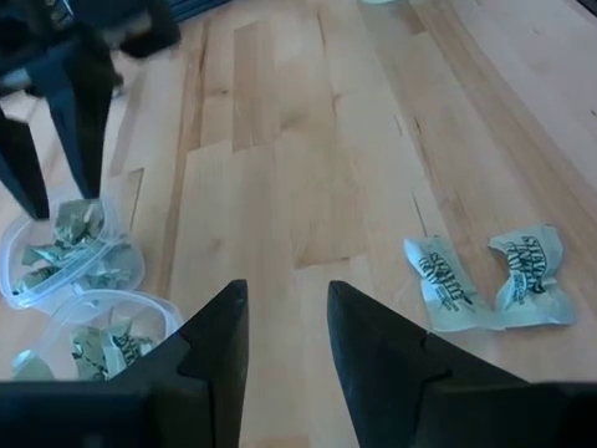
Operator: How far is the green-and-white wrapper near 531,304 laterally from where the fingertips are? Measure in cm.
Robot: That's 11.8 centimeters right.
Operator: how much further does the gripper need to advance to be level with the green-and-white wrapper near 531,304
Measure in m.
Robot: Close to 0.064 meters.
